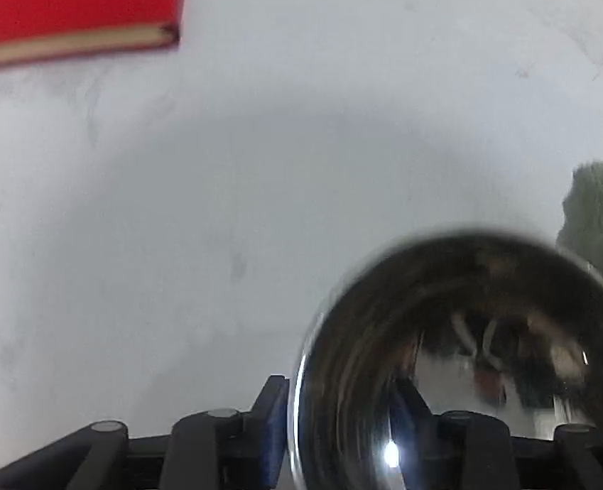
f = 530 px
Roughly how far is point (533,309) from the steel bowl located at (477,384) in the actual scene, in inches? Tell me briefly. The steel bowl located at (477,384) lies at a distance from point (533,309) of about 1.1 inches.
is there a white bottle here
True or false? false
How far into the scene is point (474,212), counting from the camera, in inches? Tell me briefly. In this image, the depth of point (474,212) is roughly 9.9 inches.
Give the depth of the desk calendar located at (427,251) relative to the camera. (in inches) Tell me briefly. No desk calendar in view, so I can't say.
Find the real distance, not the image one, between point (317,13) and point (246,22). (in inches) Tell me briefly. The segment joining point (317,13) and point (246,22) has a length of 1.9 inches.
